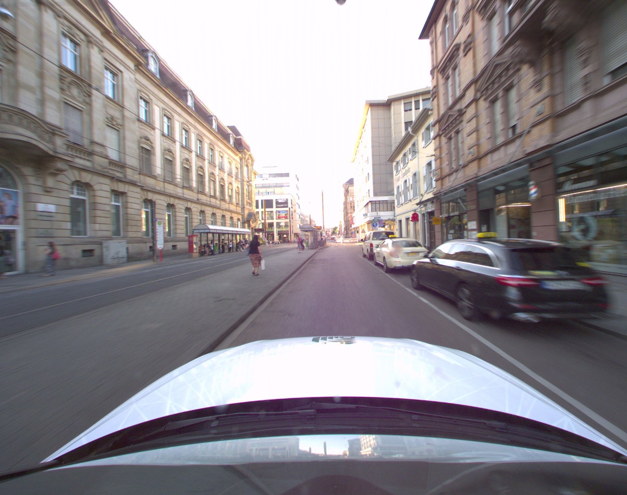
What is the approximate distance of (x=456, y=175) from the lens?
14578 mm

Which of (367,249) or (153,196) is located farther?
(153,196)

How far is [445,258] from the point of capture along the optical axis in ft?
19.0

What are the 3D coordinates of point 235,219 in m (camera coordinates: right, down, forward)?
(-13.30, -4.90, 47.12)

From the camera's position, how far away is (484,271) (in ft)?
13.8

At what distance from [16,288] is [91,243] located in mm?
9950

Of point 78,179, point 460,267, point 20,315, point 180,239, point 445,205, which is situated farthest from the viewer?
point 180,239

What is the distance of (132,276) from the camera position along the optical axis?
1240cm

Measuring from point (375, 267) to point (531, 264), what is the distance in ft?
30.4

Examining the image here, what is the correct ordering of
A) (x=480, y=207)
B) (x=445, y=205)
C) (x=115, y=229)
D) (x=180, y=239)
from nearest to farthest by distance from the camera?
(x=480, y=207) < (x=445, y=205) < (x=115, y=229) < (x=180, y=239)

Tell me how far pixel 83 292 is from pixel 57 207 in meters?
11.4

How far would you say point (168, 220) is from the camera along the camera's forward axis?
29369 millimetres

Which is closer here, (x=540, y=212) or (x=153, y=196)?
(x=540, y=212)

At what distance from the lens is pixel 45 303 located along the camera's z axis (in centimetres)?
722

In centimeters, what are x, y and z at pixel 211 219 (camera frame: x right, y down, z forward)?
(-1401, -397, 3775)

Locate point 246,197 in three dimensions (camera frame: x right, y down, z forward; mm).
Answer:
(-12595, -9538, 51533)

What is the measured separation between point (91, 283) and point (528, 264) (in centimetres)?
1355

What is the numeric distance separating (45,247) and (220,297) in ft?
49.8

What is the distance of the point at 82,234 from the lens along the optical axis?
1872cm

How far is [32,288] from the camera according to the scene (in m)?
9.89

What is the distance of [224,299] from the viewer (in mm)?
6211

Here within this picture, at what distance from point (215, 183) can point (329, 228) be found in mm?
30483

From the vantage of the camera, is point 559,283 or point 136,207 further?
point 136,207
